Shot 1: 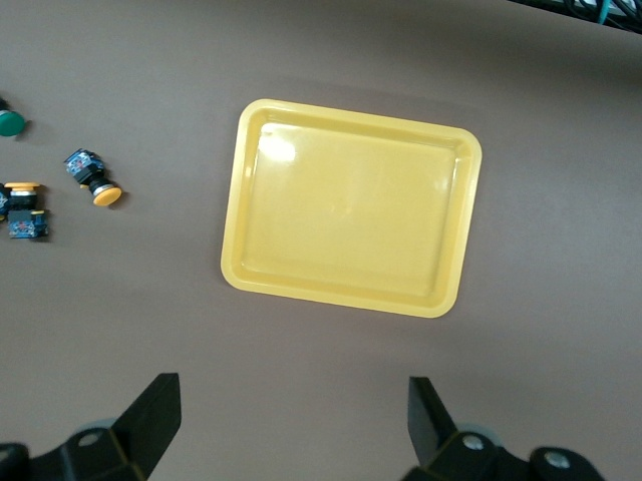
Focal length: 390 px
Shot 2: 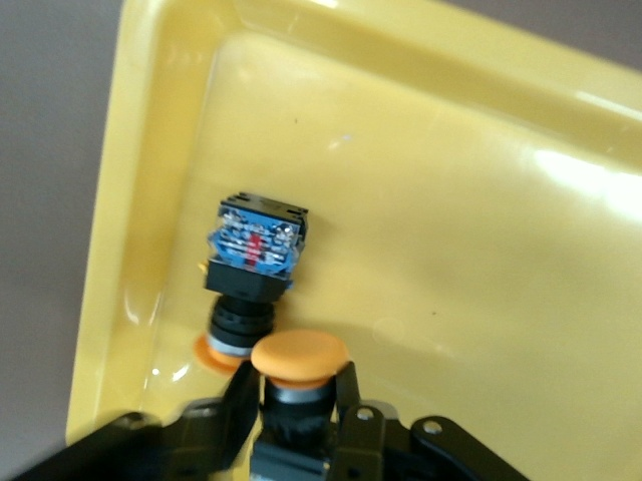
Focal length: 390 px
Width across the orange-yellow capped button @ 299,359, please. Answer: 3.6 cm
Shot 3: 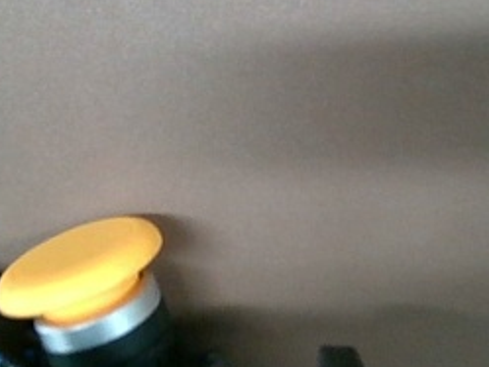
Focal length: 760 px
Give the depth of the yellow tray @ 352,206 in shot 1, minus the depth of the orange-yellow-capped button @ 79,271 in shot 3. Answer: 40.6 cm
